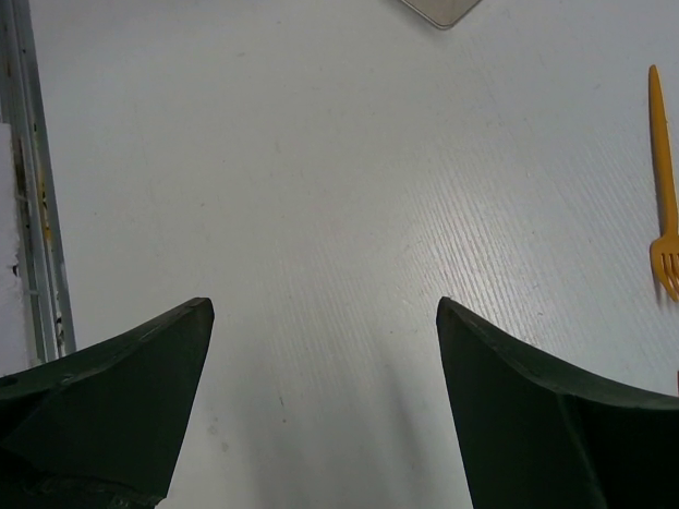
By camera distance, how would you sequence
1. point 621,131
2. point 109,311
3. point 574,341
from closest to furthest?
point 574,341
point 621,131
point 109,311

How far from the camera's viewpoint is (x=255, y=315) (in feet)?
1.06

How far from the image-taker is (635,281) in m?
0.28

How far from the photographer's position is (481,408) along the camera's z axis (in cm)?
10.4

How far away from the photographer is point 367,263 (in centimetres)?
31.8

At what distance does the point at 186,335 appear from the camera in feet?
0.41

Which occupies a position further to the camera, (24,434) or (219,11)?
(219,11)

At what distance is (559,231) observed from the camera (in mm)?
297

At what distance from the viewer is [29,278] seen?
1.218 feet

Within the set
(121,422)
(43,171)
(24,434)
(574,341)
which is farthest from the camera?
(43,171)

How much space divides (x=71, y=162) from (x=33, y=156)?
0.05m

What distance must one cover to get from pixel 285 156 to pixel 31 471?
1.021ft

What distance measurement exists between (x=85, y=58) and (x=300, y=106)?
0.24 meters

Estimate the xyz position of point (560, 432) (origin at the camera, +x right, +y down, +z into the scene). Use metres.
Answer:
(0.035, 0.028, 0.067)

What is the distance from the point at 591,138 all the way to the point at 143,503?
34.3 centimetres

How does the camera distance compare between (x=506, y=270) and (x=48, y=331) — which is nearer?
(x=506, y=270)

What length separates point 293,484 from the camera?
0.947 feet

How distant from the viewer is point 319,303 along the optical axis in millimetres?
317

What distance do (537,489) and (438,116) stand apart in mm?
305

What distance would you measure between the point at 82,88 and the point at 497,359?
46.6 centimetres

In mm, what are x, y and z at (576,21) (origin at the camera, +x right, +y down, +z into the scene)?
(186, -183, 334)

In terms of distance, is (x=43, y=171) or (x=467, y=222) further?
(x=43, y=171)

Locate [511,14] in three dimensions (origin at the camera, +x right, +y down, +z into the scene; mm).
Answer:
(140, -195, 347)
